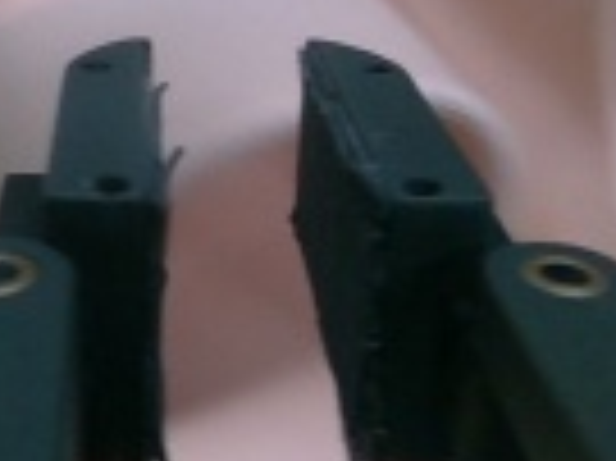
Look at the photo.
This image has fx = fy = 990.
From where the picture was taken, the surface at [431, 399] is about 8.5 centimetres away.
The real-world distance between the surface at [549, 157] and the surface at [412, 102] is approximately 14.4 centimetres.
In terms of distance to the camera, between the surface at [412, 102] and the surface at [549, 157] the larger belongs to the surface at [549, 157].
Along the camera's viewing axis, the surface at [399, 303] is 8.1 centimetres out.
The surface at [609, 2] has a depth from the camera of 21.3 centimetres.
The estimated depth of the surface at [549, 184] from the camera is 23.3 centimetres.
